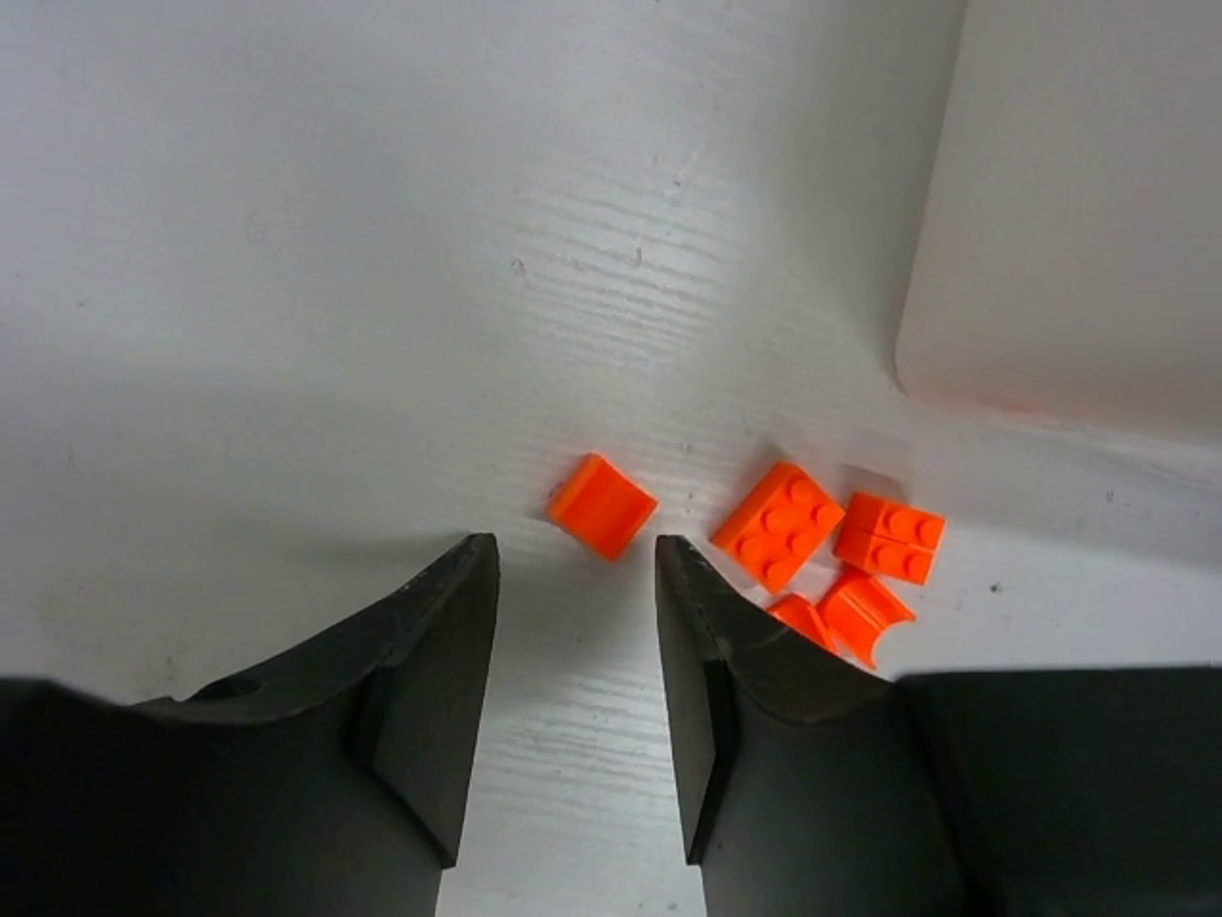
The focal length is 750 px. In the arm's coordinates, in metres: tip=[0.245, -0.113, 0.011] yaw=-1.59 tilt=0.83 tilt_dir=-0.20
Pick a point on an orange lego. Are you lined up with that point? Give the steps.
Orange lego: at (600, 507)
Going straight down, the gripper lands at: (583, 548)
Gap right in the image ≈ 0.004 m
Gap up in the image ≈ 0.009 m
Image right, in the arm's axes = (cos(yaw), sin(yaw)) = (cos(-1.59), sin(-1.59)) = (-0.019, -1.000)
Image up, in the arm's axes = (-sin(yaw), cos(yaw)) = (1.000, -0.019)
Move = gap right * image right + gap up * image up = 0.004 * (-0.019, -1.000) + 0.009 * (1.000, -0.019) = (0.009, -0.004) m
New position = tip + move = (0.245, -0.113) + (0.009, -0.004) = (0.254, -0.117) m
Distance to move = sqrt(0.009^2 + (-0.004)^2) = 0.010 m
Lined up (within 0.02 m)? 0.010 < 0.02, so yes
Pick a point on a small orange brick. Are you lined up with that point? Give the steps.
Small orange brick: at (871, 514)
Going straight down, the gripper lands at: (583, 548)
Gap right in the image ≈ 0.062 m
Gap up in the image ≈ 0.006 m
Image right, in the arm's axes = (cos(yaw), sin(yaw)) = (cos(-1.59), sin(-1.59)) = (-0.019, -1.000)
Image up, in the arm's axes = (-sin(yaw), cos(yaw)) = (1.000, -0.019)
Move = gap right * image right + gap up * image up = 0.062 * (-0.019, -1.000) + 0.006 * (1.000, -0.019) = (0.005, -0.062) m
New position = tip + move = (0.245, -0.113) + (0.005, -0.062) = (0.250, -0.175) m
Distance to move = sqrt(0.005^2 + (-0.062)^2) = 0.062 m
Lined up (within 0.02 m)? 0.062 >= 0.02, so no
